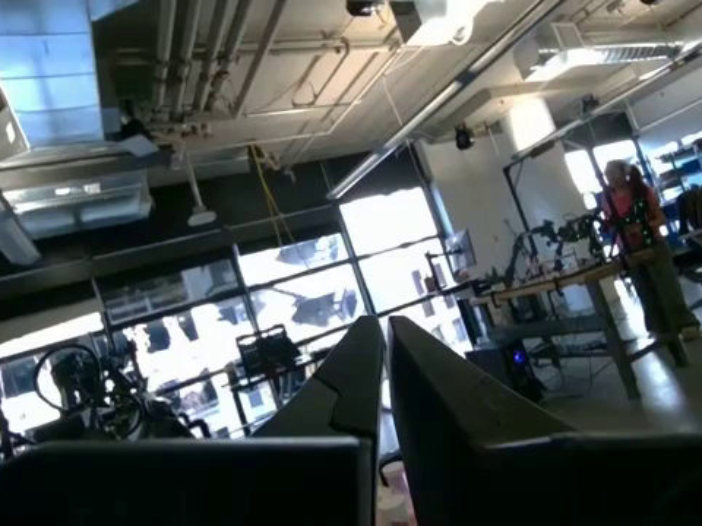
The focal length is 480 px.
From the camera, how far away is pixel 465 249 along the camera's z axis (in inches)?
178.87

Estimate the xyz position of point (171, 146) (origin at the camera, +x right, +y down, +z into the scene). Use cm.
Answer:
(-134.5, -87.4, 353.8)

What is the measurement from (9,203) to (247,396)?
2.234 meters

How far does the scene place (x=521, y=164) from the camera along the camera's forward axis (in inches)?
184.75

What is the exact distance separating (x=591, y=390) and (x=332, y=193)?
2860 millimetres

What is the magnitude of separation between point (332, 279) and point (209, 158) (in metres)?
1.568

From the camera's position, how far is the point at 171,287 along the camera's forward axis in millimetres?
4180

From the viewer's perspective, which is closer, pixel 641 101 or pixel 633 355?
pixel 633 355

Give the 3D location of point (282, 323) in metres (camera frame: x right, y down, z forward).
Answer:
(-0.626, 0.554, 4.370)

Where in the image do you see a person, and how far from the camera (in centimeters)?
[635, 205], 361.9 centimeters

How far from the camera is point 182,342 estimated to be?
13.335 feet

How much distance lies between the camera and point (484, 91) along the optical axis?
4475 mm

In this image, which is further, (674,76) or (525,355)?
(674,76)

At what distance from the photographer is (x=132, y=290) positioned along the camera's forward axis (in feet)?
13.408

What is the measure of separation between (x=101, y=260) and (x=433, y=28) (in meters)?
3.246

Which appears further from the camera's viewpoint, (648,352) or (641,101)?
(641,101)

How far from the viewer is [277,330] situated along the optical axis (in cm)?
412.9

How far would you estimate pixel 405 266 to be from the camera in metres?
4.692
